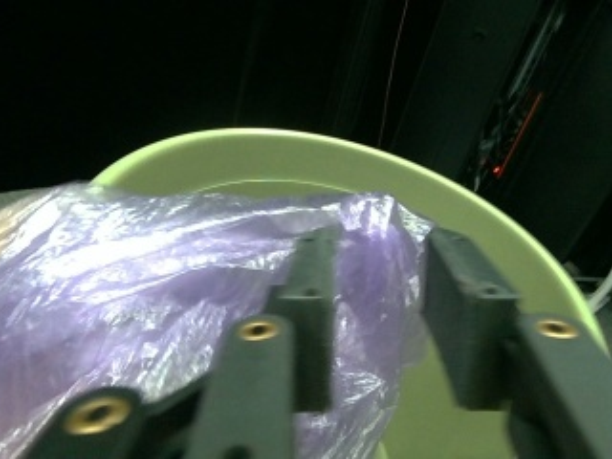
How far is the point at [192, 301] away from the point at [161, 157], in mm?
115
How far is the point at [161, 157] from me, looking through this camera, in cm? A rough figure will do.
20
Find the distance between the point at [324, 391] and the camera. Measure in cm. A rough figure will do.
8
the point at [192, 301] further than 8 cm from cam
Yes.
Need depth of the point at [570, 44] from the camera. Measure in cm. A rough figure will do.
161
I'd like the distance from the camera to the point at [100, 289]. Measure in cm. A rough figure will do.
10
